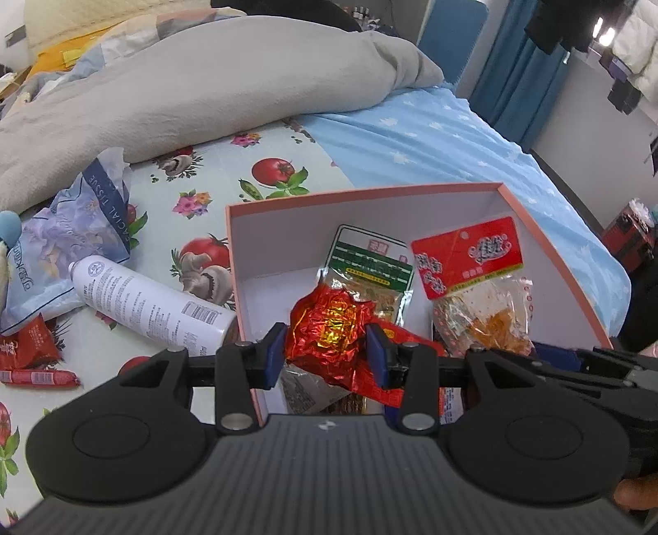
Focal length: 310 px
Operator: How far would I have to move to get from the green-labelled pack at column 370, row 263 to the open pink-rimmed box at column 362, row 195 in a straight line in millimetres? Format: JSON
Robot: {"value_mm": 79}
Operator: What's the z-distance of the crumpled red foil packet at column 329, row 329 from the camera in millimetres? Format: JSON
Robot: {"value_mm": 146}
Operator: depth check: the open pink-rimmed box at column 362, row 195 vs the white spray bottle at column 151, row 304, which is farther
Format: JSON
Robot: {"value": "open pink-rimmed box"}
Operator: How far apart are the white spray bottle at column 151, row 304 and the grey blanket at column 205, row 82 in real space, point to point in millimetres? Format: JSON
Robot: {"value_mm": 434}
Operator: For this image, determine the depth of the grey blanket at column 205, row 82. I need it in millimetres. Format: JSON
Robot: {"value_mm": 472}
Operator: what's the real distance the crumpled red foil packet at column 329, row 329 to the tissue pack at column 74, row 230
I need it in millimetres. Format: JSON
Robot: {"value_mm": 323}
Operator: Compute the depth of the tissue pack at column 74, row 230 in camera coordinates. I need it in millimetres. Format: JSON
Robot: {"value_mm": 263}
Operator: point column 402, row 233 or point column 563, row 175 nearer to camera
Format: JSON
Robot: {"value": "point column 402, row 233"}
